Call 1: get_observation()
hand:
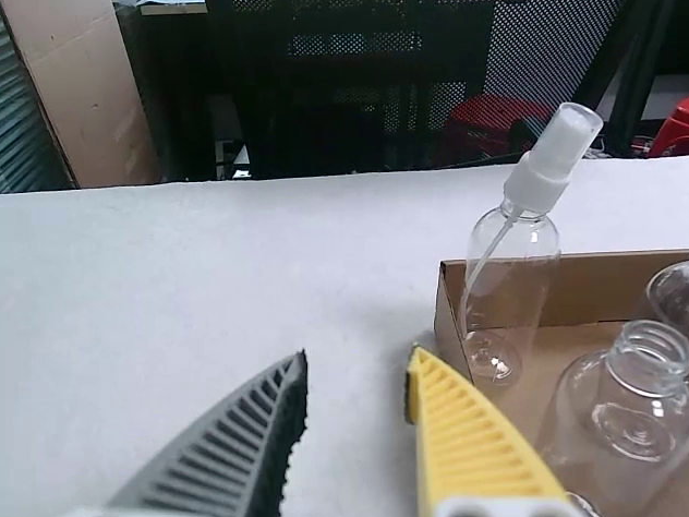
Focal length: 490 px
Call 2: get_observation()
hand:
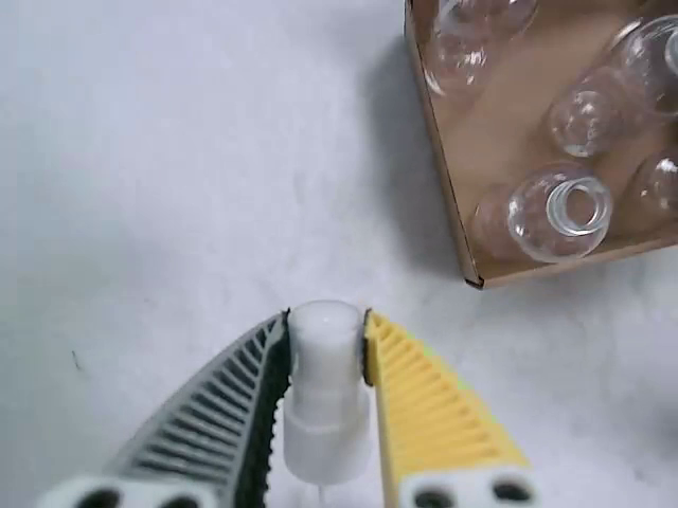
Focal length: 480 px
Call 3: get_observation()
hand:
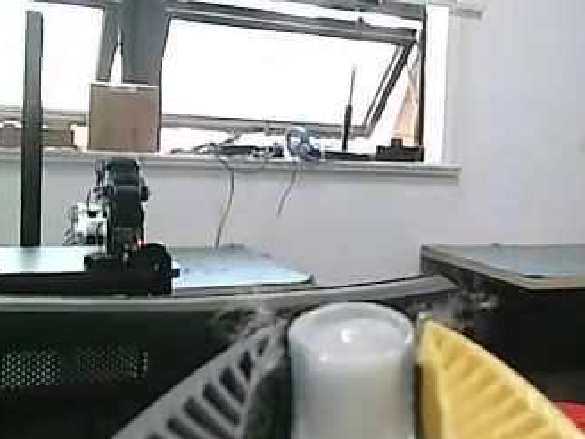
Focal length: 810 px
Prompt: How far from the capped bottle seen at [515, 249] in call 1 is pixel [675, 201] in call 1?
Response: 23.9 cm

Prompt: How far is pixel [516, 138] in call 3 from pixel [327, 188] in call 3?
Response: 71.0 cm

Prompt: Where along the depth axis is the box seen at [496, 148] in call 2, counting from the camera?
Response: 27.7 cm

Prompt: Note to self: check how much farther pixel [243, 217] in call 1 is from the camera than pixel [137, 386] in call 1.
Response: 9.6 cm

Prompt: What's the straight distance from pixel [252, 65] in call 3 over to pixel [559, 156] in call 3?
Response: 112.2 cm

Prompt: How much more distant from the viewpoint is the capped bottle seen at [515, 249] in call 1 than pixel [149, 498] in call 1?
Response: 12.4 cm

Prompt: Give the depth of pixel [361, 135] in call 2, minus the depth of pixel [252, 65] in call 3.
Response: -211.6 cm

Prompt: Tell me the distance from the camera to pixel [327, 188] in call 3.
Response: 243.3 cm

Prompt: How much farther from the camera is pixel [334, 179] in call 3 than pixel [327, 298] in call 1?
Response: 215.4 cm

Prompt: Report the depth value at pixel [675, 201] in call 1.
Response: 36.6 cm

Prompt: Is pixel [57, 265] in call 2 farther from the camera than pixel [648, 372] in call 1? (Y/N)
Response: Y

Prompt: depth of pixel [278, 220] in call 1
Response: 33.6 cm

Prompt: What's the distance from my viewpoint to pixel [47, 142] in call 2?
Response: 30.3 cm

